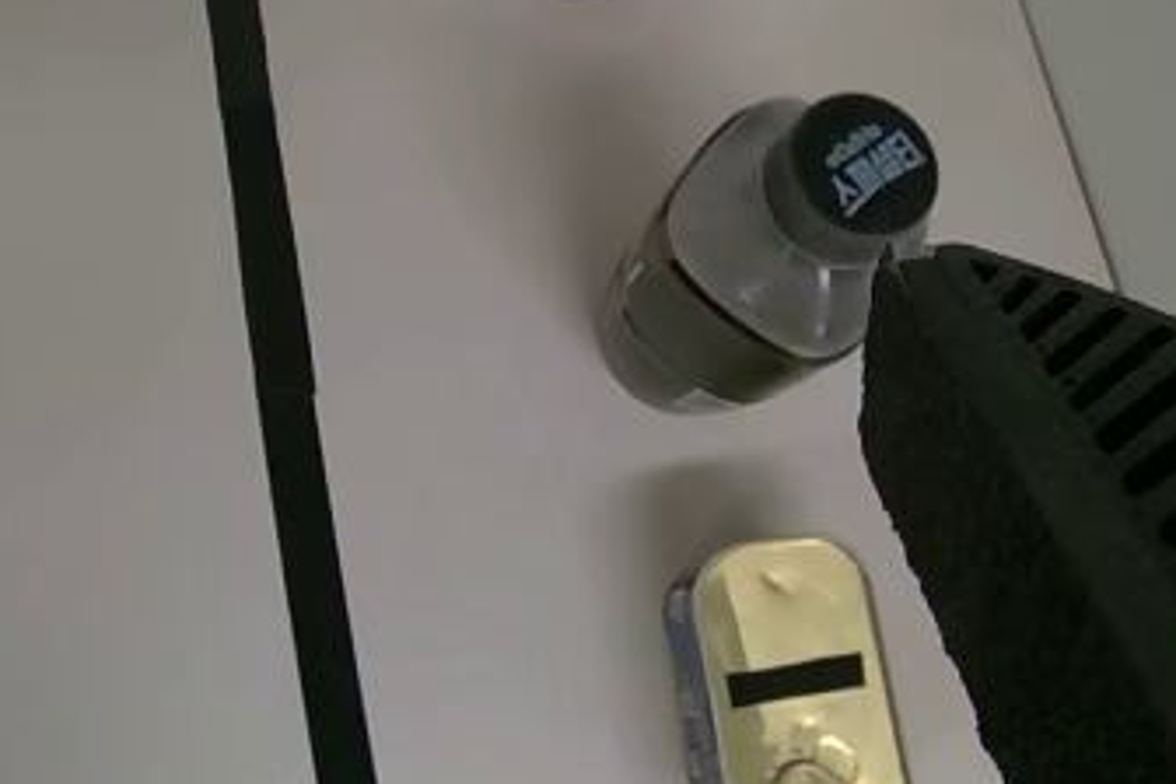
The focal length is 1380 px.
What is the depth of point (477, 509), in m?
0.455
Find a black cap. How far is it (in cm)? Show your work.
Location: (855, 166)
Edges: (780, 225), (918, 129)
Apparent size = √((918 − 780)² + (225 − 129)²) = 168 px
True size ≈ 4.1 cm
Distance from the camera = focal length × true size / apparent size = 1380 × 4.1 / 168 = 33.7 cm
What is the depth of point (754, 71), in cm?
52.6
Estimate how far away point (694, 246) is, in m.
0.366
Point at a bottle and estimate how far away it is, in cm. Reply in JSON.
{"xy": [747, 281], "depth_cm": 35.9}
